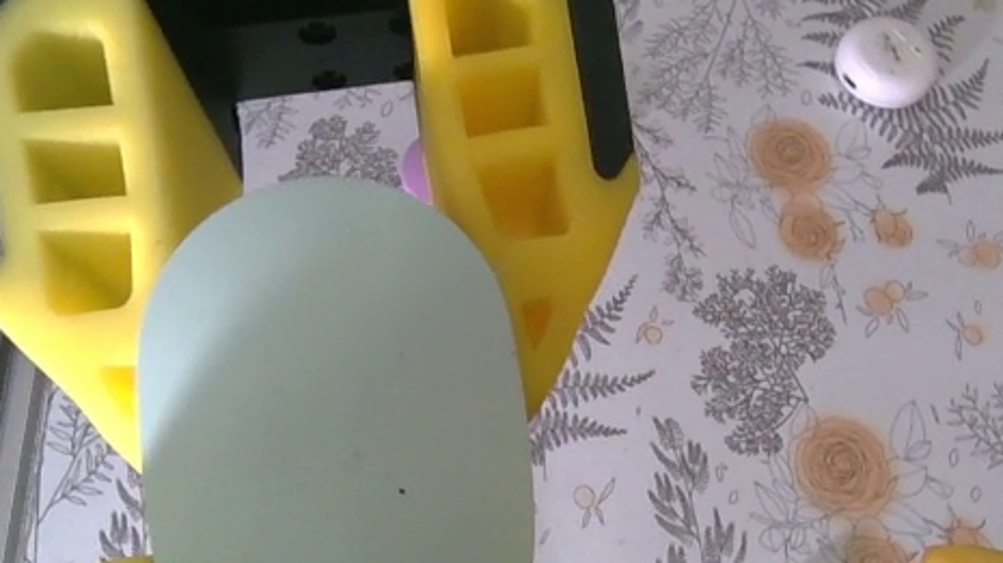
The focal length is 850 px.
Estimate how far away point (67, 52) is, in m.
0.102
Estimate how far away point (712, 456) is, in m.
0.333
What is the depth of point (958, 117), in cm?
41.6
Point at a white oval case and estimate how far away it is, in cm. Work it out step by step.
Pixel: (887, 61)
Endpoints: (846, 30), (924, 92)
Apparent span = √((924 - 846)² + (92 - 30)²) = 100 px
True span ≈ 4.8 cm
Depth = focal length × true span / apparent span = 850 × 4.8 / 100 = 40.8 cm
